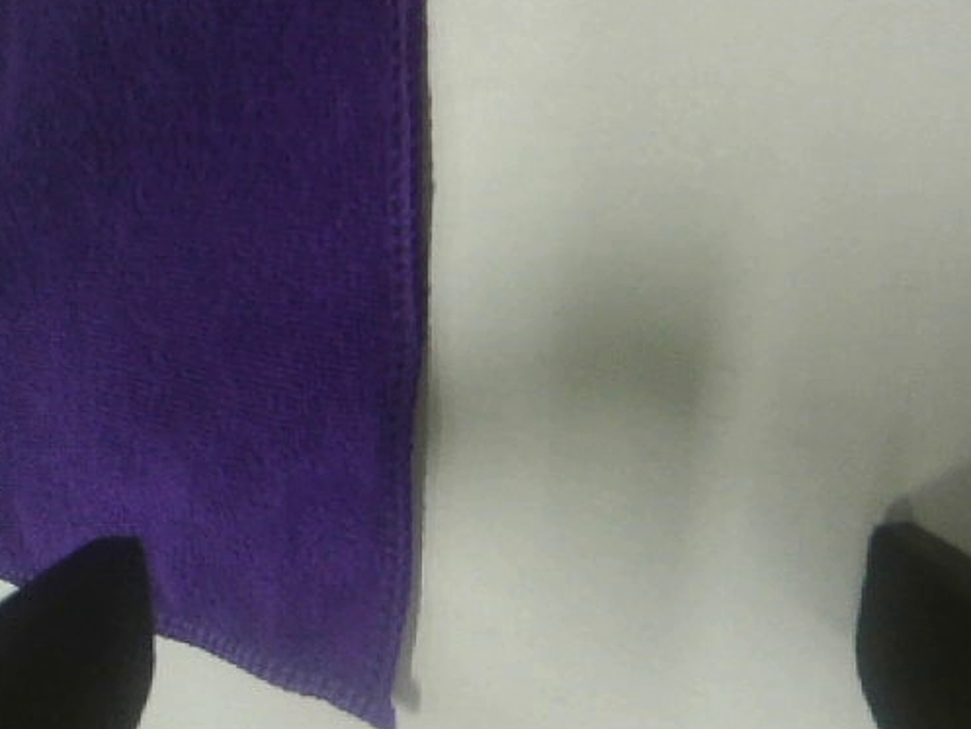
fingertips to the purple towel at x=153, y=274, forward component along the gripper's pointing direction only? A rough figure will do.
6 cm more.
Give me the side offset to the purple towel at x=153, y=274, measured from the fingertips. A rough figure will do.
It's 6 cm left.
